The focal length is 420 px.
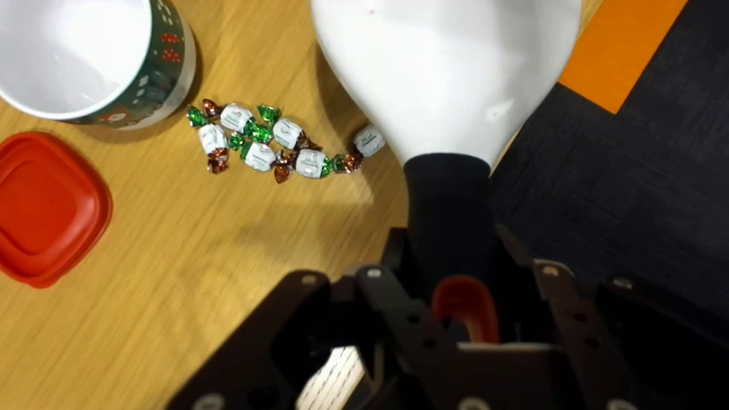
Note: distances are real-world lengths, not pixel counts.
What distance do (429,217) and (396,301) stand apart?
0.050m

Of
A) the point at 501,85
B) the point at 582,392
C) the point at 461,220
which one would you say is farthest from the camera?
the point at 501,85

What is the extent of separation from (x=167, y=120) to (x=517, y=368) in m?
0.348

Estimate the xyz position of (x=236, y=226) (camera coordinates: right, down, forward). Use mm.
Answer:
(-111, 17, 350)

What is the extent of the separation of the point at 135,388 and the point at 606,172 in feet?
3.617

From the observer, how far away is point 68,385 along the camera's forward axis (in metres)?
0.357

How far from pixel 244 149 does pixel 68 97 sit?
126 mm

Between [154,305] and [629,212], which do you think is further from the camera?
[629,212]

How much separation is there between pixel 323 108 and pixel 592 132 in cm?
95.4

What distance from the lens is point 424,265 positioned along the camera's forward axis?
14.1cm

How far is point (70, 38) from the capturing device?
323mm

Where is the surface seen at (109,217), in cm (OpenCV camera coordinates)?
(-21.8, 1.0, 35.3)

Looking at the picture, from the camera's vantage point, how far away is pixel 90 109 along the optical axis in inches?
10.20

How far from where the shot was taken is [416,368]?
3.13 inches

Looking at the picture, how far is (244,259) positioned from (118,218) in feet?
0.371

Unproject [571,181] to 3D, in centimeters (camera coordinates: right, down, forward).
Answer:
(52.1, -6.3, 107.3)

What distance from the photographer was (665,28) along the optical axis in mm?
1059

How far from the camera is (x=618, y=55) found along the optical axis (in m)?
1.064

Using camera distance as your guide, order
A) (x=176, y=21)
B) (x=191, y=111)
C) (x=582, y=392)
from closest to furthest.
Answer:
(x=582, y=392), (x=176, y=21), (x=191, y=111)

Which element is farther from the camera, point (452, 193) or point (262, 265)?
point (262, 265)

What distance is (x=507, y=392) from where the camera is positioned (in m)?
0.080

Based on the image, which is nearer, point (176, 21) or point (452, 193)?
point (452, 193)

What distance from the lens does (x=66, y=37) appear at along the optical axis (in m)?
0.320
